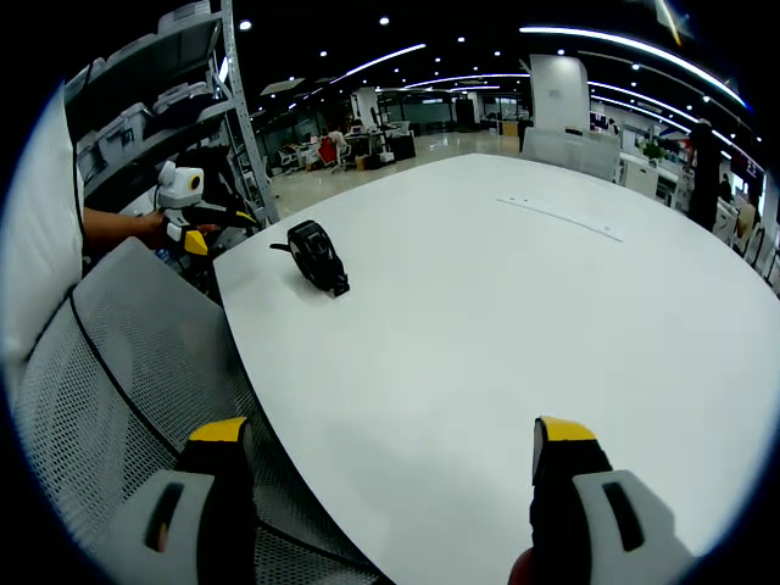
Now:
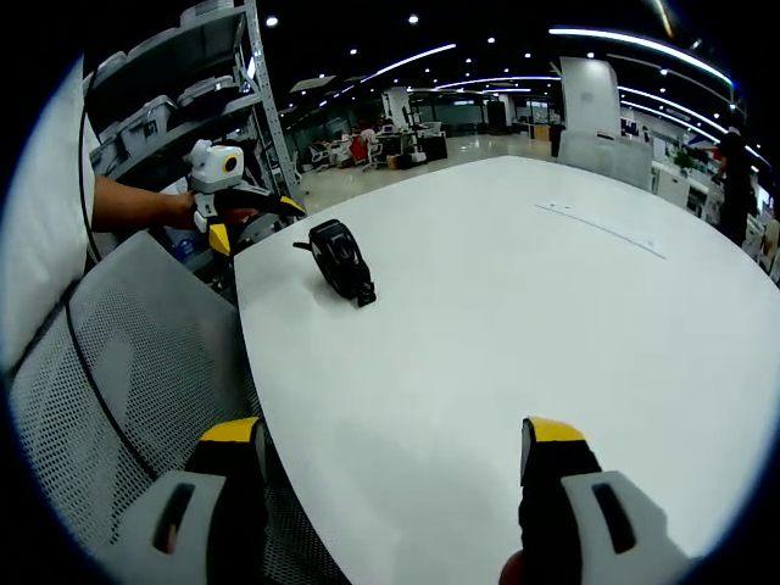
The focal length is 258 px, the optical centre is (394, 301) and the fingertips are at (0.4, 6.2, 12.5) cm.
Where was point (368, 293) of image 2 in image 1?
[342, 283]
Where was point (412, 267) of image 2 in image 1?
[382, 261]
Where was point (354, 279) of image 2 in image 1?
[329, 273]
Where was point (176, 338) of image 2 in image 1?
[172, 334]
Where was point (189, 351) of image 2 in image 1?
[185, 346]
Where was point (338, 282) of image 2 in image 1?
[315, 275]
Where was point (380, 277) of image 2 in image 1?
[353, 271]
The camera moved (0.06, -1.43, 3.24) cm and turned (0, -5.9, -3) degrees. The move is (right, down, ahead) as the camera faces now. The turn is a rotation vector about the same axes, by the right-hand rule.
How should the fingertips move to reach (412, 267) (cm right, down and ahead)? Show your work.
Match in image 1: (382, 261)
Lens distortion: small
With the camera's turn undone = (382, 261) rotated by (0, 5.9, 3) degrees = (411, 261)
Parallax in y = 261 - 267 = -6 px, too small to triangulate
Depth by eye ≈ 34.6 cm
Right of the camera = (x - centre x) × depth / focal length = (412 - 394) × 34.6 / 258 = 2.4 cm
Down from the camera = (y - centre y) × depth / focal length = (267 - 301) × 34.6 / 258 = -4.6 cm
Offset = (right, down, depth) - fingertips = (2.4, -4.6, 34.6) - (0.4, 6.2, 12.5) = (2.0, -10.8, 22.1) cm
Between the fingers? no
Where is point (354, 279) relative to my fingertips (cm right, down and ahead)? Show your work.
Match in image 1: (329, 273)
Lens distortion: small
With the camera's turn undone = (329, 273) rotated by (0, 5.9, 3) degrees = (358, 271)
Parallax in y = 271 - 279 = -8 px, too small to triangulate
Depth by eye ≈ 30.1 cm
Right of the camera = (x - centre x) × depth / focal length = (354 - 394) × 30.1 / 258 = -4.7 cm
Down from the camera = (y - centre y) × depth / focal length = (279 - 301) × 30.1 / 258 = -2.6 cm
Offset = (right, down, depth) - fingertips = (-4.7, -2.6, 30.1) - (0.4, 6.2, 12.5) = (-5.1, -8.8, 17.6) cm
Between the fingers? no
